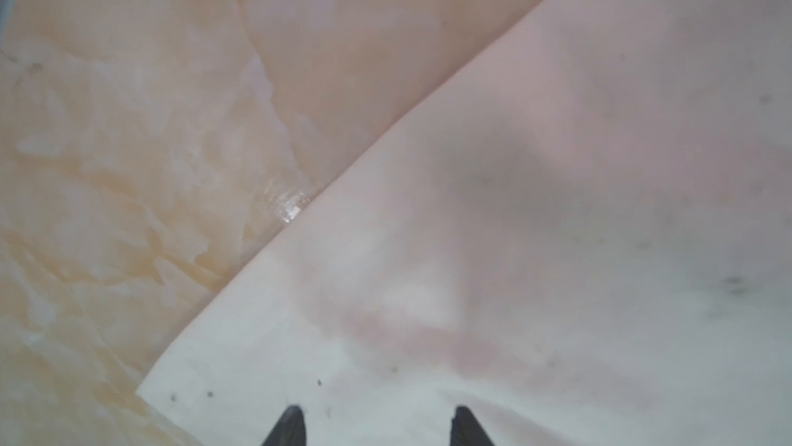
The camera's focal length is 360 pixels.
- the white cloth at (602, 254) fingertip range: 2.9 inches
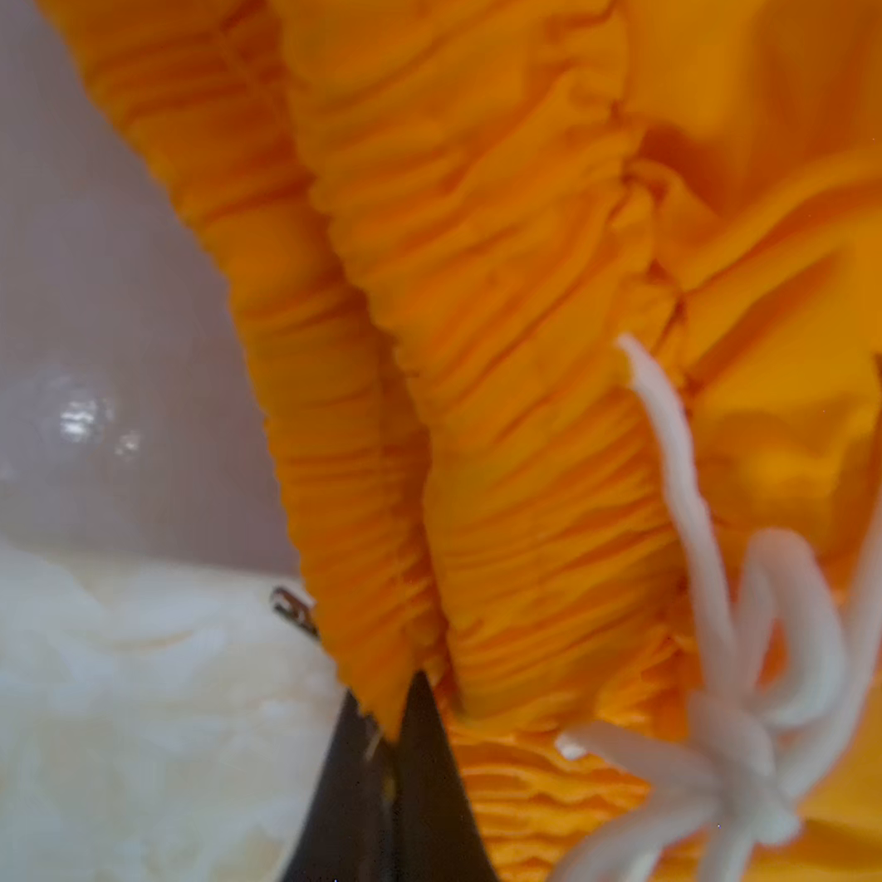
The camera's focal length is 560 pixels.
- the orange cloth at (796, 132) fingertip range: 4.0 inches
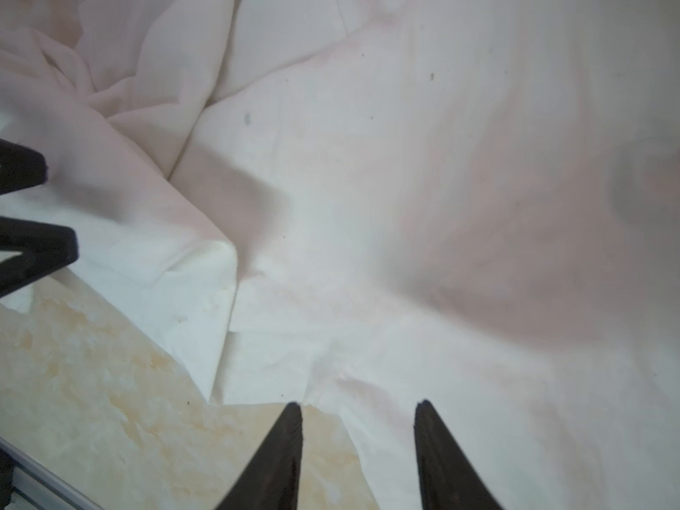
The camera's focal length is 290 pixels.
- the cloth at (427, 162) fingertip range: 4.7 inches
